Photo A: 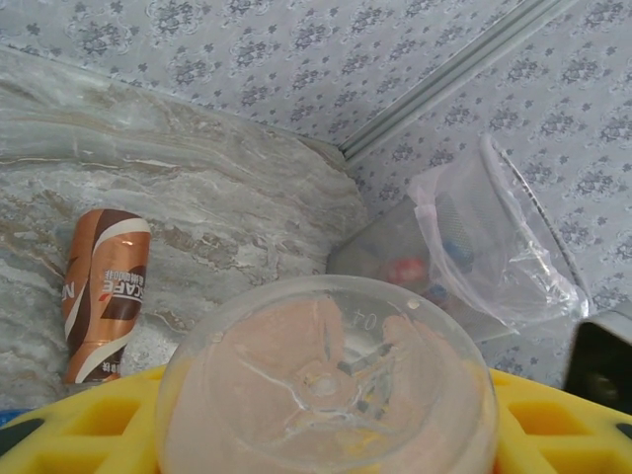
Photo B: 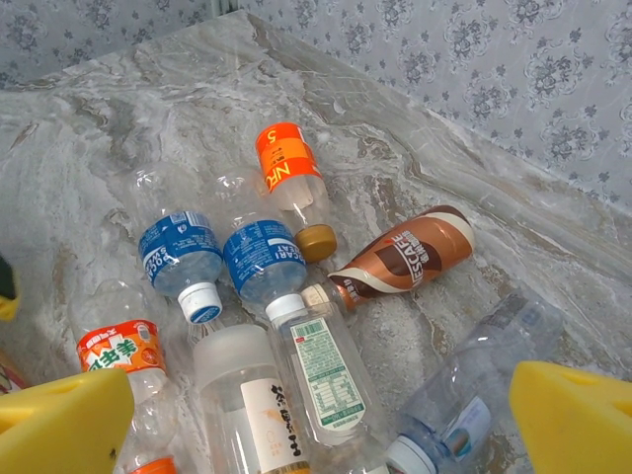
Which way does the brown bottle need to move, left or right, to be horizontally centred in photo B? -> Left
